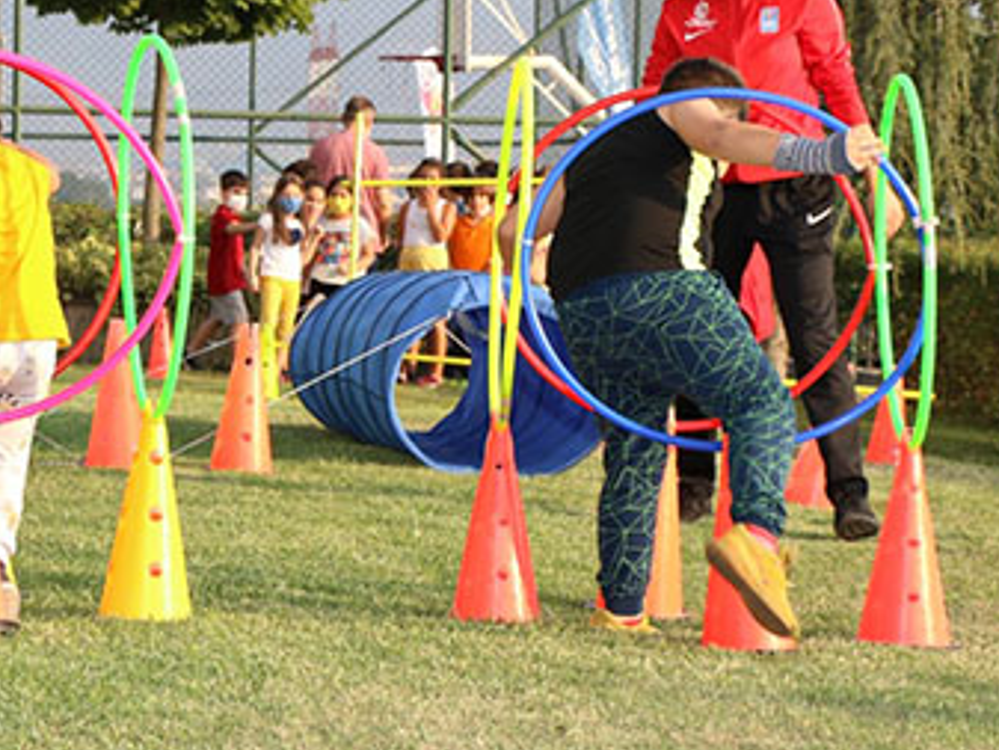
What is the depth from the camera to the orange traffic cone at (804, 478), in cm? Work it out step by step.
Edge pixels: (804, 442), (811, 508)
Actual span across the view ≈ 25.2 cm
Span in pixels = sqrt((811 - 804)^2 + (508 - 442)^2) = 66 px
Focal length ≈ 2360 px
Depth = focal length * actual span / span in pixels = 2360 * 25.2 / 66 = 901.1 cm
